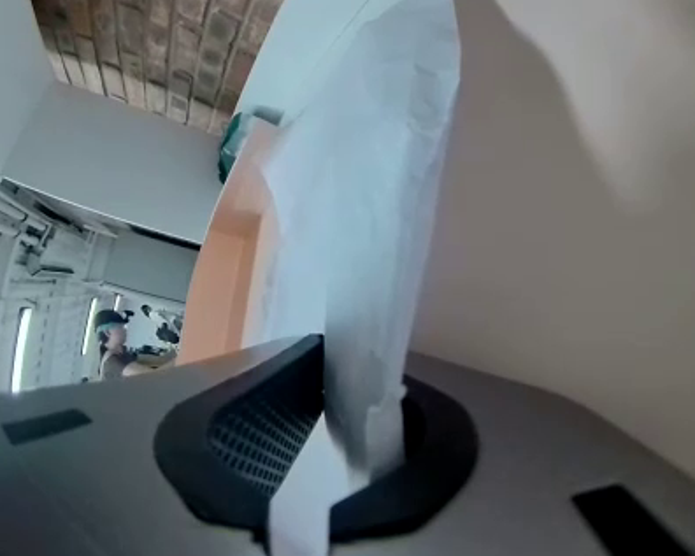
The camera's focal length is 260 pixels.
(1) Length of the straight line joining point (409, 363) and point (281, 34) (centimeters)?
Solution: Around 37 cm.
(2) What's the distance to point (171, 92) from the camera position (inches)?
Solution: About 17 in from the camera.
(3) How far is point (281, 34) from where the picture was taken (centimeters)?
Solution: The depth is 23 cm.
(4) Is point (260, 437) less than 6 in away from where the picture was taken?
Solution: Yes.
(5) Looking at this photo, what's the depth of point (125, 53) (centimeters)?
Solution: About 30 cm from the camera.
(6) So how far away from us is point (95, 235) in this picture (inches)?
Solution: It's about 87 in away.
